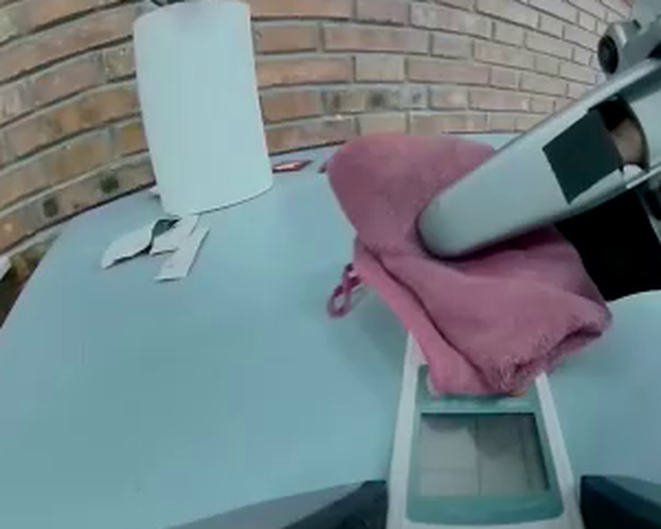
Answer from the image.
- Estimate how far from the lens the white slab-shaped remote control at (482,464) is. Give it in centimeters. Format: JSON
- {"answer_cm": 7.7}
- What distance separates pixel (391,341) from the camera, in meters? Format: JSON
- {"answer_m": 0.156}
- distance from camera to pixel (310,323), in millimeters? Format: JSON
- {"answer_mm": 183}
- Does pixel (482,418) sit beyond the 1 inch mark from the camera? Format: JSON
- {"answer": true}
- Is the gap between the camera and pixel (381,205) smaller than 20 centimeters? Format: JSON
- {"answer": true}
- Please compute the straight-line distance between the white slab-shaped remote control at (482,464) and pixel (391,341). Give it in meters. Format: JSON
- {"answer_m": 0.083}
